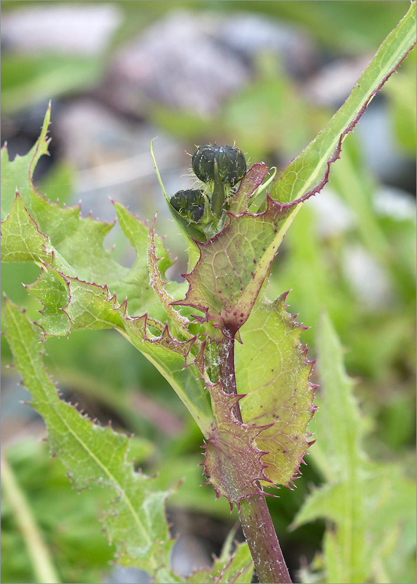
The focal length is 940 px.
Which is farther from the spot the photo was taken from, the surface at (87,260) or the young leaf at pixel (236,267)?
Answer:
the surface at (87,260)
How far back from the lens is the spiny leaf at pixel (275,386) (mm)?
Answer:
approximately 162 mm
How far into the scene is the surface at (213,240), counting from the camera (mm)?
Answer:
approximately 150 mm
Distance of the dark green flower bud at pixel (223,163) from the lens (mm)?
Answer:
approximately 150 mm
Need depth of the cluster of flower buds at pixel (214,186) from the camera. Report lengths in mm.
Answer:
approximately 152 mm
What is the true 3D distance from the cluster of flower buds at pixel (214,186) to the spiny leaf at pixel (275,386) (mm)?
Answer:
approximately 37 mm
